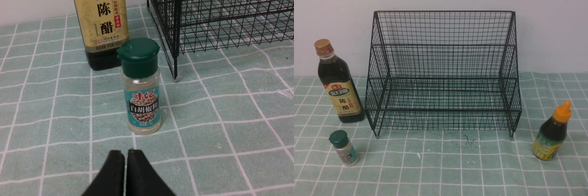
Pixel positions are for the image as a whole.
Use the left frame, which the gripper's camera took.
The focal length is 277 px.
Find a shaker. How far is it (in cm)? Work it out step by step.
Pixel: (141, 87)
Edge pixels: (123, 87), (159, 86)
Apparent size = √((159 - 123)² + (87 - 86)²) = 36 px
Physical size ≈ 3.4 cm
Distance from the camera = focal length × physical size / apparent size = 277 × 3.4 / 36 = 26.2 cm
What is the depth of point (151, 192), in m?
0.08
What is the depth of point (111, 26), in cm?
36.4
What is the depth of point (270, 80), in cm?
35.2
